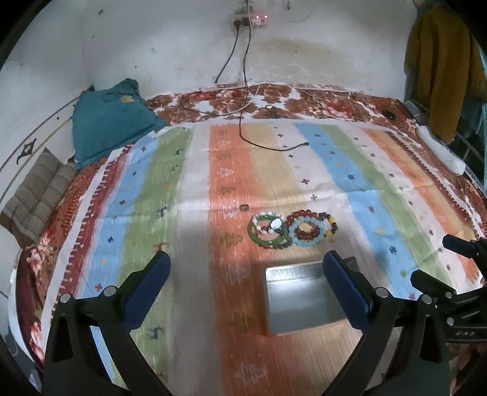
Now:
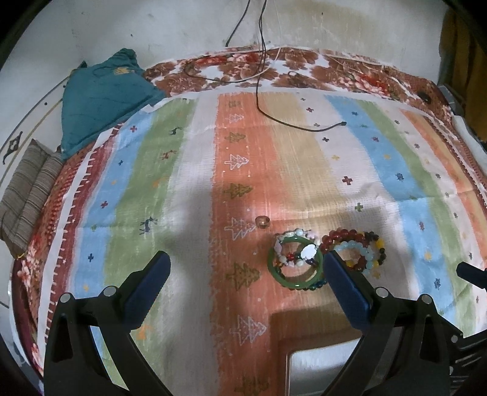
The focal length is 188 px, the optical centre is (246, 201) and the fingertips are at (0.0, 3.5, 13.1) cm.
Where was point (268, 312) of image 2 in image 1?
[250, 262]
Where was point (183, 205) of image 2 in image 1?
[188, 199]
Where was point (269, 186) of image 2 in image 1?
[248, 186]
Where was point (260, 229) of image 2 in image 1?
[242, 212]
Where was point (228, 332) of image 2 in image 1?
[222, 276]
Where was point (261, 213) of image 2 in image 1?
[243, 202]
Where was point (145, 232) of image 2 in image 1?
[160, 217]
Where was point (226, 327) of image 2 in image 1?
[221, 272]
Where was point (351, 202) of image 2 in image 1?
[307, 194]
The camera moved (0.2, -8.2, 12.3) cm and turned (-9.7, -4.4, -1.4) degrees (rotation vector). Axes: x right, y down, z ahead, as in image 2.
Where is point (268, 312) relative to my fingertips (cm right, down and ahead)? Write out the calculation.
In image 1: (250, 262)
Lens distortion: too large to triangulate
Depth ~ 19.5 cm
Right of the camera ~ 2.6 cm
Down from the camera ~ 13.4 cm
Offset = (right, down, depth) - fingertips = (2.6, 13.4, 19.5) - (0.0, 3.5, 13.1) = (2.6, 9.9, 6.4) cm
Is that point where the fingertips would close? no
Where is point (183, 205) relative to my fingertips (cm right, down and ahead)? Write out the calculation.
In image 1: (188, 199)
Lens distortion: small
Without the rotation = (188, 199) rotated by (9.7, 4.4, 1.4) degrees = (203, 166)
Parallax in y = 166 - 205 = -39 px
Pixels from centre = 166 - 201 = -35 px
Depth = (focal length * move down - pixels from centre * move ahead) / parallax = (188 * (-8.2) - (-35) * 12.3) / (-39) = (-1541.6 - (-430.5)) / (-39) = -1111.1 / (-39) = 28.5 cm
Right of the camera ~ -10.0 cm
Down from the camera ~ 0.7 cm
Offset = (right, down, depth) - fingertips = (-10.0, 0.7, 28.5) - (0.0, 3.5, 13.1) = (-10.0, -2.8, 15.4) cm
Is that point where the fingertips would close? no
